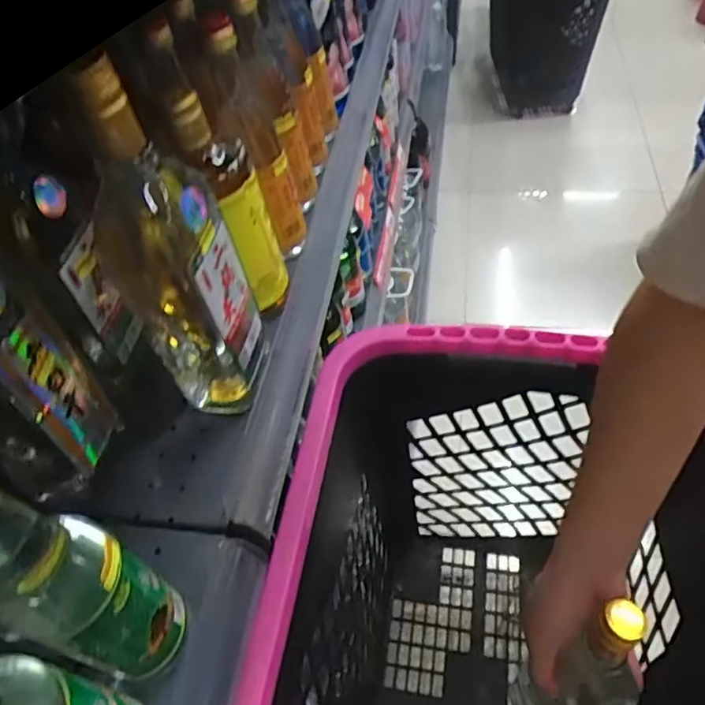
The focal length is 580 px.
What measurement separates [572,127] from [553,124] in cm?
9.7

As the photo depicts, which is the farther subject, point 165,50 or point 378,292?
point 378,292

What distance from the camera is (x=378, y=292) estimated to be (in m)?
1.029

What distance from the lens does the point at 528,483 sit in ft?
2.438

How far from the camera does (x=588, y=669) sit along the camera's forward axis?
0.453 meters

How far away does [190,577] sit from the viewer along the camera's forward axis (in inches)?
15.15

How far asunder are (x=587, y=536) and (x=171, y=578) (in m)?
0.313

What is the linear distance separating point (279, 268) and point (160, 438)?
0.566ft

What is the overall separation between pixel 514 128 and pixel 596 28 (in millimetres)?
364

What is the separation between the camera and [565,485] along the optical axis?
2.365 ft

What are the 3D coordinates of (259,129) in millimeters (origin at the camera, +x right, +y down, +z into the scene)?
(-75, -178, 466)

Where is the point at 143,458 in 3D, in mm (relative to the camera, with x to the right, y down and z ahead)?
(-156, 80, 436)

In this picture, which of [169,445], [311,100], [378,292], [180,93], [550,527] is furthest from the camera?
[378,292]

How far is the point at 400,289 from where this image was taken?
1.201 meters

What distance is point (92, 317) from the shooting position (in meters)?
0.416

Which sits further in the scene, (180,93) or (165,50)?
(165,50)

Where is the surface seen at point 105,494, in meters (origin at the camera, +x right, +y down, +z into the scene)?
(-0.174, 0.100, 0.409)

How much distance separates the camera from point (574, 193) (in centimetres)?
235.2

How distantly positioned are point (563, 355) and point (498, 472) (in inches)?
8.86

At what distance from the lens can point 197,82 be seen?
1.592 feet

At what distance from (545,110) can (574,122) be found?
0.197 metres

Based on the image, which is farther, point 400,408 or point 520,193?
point 520,193

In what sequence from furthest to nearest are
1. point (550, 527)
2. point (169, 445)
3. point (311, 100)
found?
point (550, 527), point (311, 100), point (169, 445)
